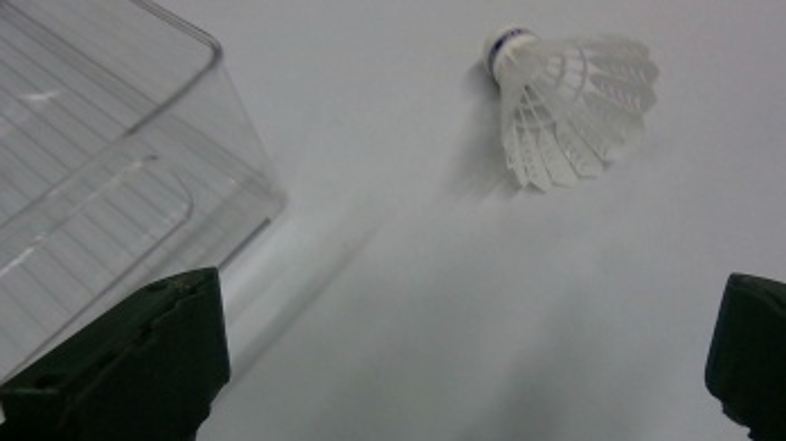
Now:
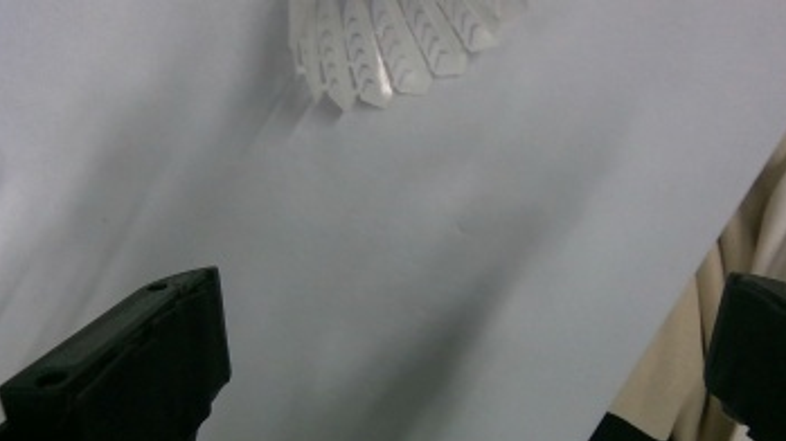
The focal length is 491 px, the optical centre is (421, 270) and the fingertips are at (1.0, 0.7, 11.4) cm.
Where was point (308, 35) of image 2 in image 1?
[506, 132]
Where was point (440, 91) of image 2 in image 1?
[584, 185]
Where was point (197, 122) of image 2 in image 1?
[418, 191]
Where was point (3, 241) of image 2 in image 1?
[273, 252]
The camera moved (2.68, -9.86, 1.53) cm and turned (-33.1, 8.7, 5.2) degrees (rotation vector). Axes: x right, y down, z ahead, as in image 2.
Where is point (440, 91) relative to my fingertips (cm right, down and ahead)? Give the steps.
Same point in image 1: (584, 185)
Lens distortion: small
Without the rotation = (584, 185) rotated by (33.1, -8.7, -5.2) degrees = (517, -191)
Parallax in y = -191 − 91 = -282 px
Pixels from centre = -191 − 270 = -461 px
Depth = (focal length × move down − pixels from centre × move ahead) ÷ parallax = (491 × (-9.86) − (-461) × 1.53) ÷ (-282) = (-4841.26 − (-705.33)) ÷ (-282) = -4135.93 ÷ (-282) = 14.7 cm
Right of the camera = (x − centre x) × depth ÷ focal length = (440 − 421) × 14.7 ÷ 491 = 0.6 cm
Down from the camera = (y − centre y) × depth ÷ focal length = (91 − 270) × 14.7 ÷ 491 = -5.4 cm
From the fingertips = (right, down, depth) − fingertips = (0.6, -5.4, 14.7) − (1.0, 0.7, 11.4) = (-0.4, -6.1, 3.3) cm
Between the fingers? no
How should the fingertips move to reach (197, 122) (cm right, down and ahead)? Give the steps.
Same point in image 1: (418, 191)
Lens distortion: small
Without the rotation = (418, 191) rotated by (33.1, -8.7, -5.2) degrees = (300, -176)
Parallax in y = -176 − 122 = -298 px
Pixels from centre = -176 − 270 = -446 px
Depth = (focal length × move down − pixels from centre × move ahead) ÷ parallax = (491 × (-9.86) − (-446) × 1.53) ÷ (-298) = (-4841.26 − (-682.38)) ÷ (-298) = -4158.88 ÷ (-298) = 14.0 cm
Right of the camera = (x − centre x) × depth ÷ focal length = (197 − 421) × 14.0 ÷ 491 = -6.4 cm
Down from the camera = (y − centre y) × depth ÷ focal length = (122 − 270) × 14.0 ÷ 491 = -4.2 cm
From the fingertips = (right, down, depth) − fingertips = (-6.4, -4.2, 14.0) − (1.0, 0.7, 11.4) = (-7.4, -4.9, 2.6) cm
Between the fingers? no
